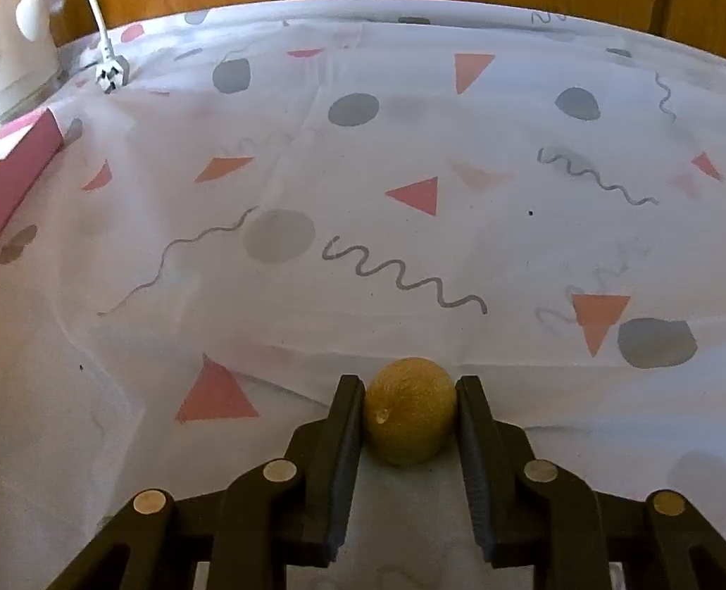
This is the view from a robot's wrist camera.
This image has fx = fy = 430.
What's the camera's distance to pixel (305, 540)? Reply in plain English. Along the camera's viewing axis, pixel (305, 540) is 6.7 cm out.
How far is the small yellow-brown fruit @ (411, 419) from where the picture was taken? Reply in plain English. Relative to the camera, the small yellow-brown fruit @ (411, 419) sits at a depth of 10.5 cm.
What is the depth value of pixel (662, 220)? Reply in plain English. The distance from the camera to pixel (662, 220) is 16.7 cm.
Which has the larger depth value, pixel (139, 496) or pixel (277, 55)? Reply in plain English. Seen from the camera, of pixel (139, 496) and pixel (277, 55) the further one is pixel (277, 55).
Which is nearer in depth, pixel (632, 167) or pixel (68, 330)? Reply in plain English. Pixel (632, 167) and pixel (68, 330) differ in depth, and the closer of them is pixel (68, 330).
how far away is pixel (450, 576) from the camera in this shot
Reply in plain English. Pixel (450, 576) lies at roughly 9.1 cm from the camera.
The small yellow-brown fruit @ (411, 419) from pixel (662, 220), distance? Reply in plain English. Taking depth into account, the small yellow-brown fruit @ (411, 419) and pixel (662, 220) are 15.7 cm apart.
